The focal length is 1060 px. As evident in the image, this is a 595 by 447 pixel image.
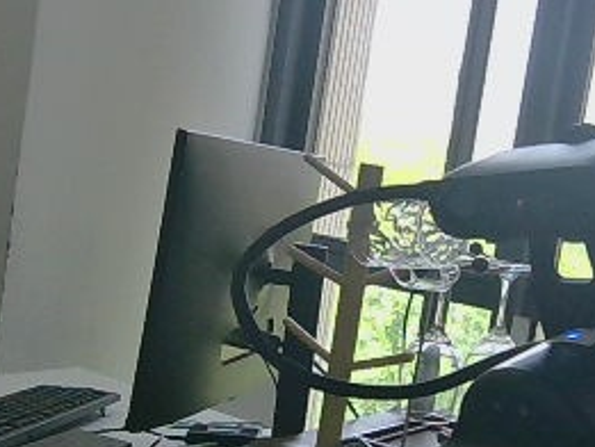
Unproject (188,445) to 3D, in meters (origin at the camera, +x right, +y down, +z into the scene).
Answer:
(-0.145, 0.295, 1.399)

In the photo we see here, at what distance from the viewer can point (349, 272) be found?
3.428 feet

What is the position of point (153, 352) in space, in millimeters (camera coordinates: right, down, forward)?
(-149, 134, 1099)

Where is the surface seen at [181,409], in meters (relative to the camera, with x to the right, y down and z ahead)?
(-0.130, 0.208, 1.179)

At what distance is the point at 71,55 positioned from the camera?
262.1cm

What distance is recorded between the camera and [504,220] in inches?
13.04

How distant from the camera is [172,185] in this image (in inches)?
42.73

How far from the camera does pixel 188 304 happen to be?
1.151 meters

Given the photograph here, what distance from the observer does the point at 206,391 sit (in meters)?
1.239

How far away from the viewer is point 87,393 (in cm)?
163.6

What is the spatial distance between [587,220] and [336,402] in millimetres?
762

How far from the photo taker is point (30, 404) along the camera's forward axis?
154.7cm

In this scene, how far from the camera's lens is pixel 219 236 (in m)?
1.196
